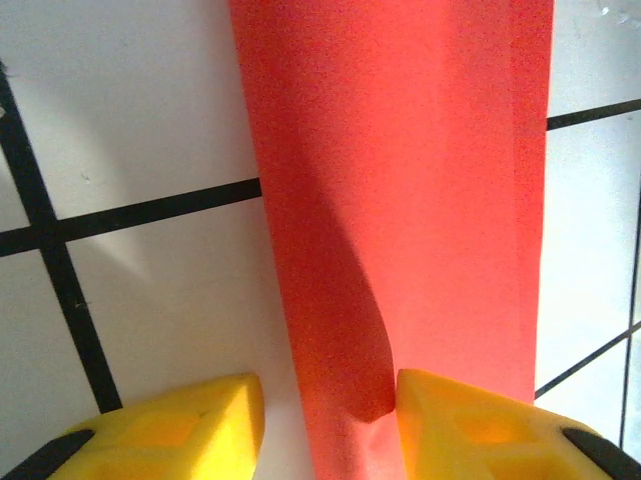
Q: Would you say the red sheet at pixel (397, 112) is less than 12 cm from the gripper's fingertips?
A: yes
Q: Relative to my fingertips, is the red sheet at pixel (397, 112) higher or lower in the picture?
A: higher
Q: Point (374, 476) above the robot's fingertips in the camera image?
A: no
